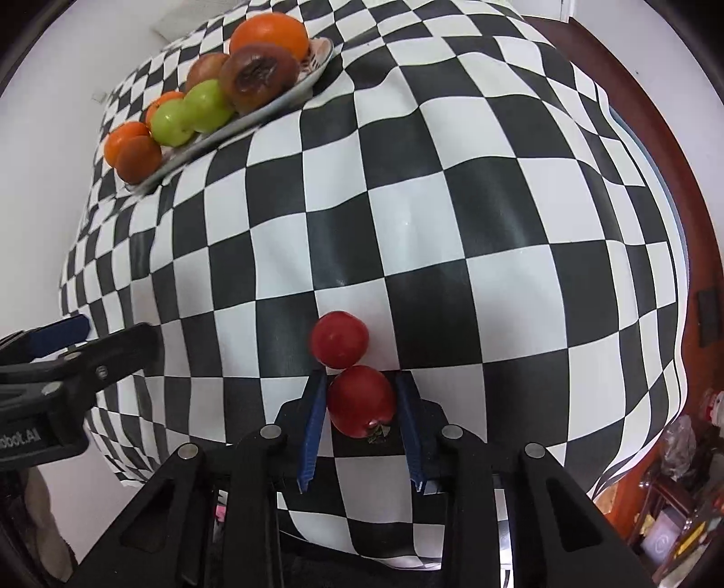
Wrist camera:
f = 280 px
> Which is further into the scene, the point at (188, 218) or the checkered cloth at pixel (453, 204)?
the point at (188, 218)
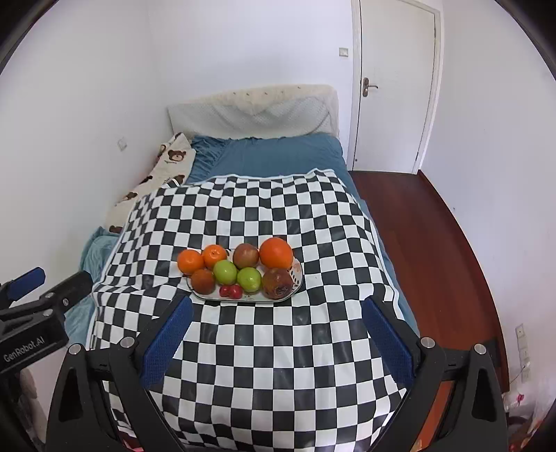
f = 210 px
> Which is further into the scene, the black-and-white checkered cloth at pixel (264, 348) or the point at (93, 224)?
the point at (93, 224)
